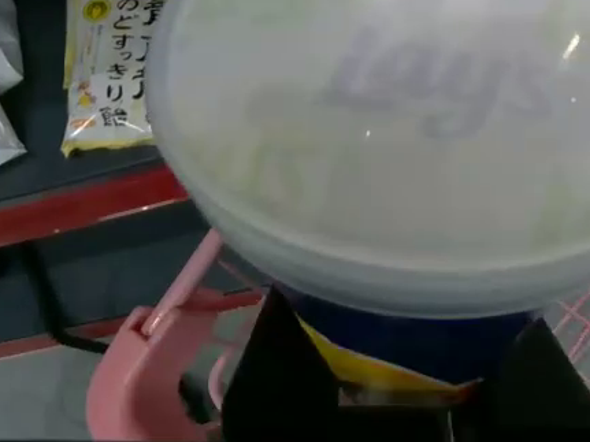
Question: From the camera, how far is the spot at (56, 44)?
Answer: It's 48.4 centimeters away.

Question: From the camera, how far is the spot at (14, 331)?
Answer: It's 90.1 centimeters away.

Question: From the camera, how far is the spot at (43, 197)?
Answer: It's 44.7 centimeters away.

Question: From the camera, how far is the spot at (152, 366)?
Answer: It's 13.2 centimeters away.

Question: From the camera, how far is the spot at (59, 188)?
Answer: It's 44.1 centimeters away.

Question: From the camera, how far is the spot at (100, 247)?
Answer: It's 88.8 centimeters away.

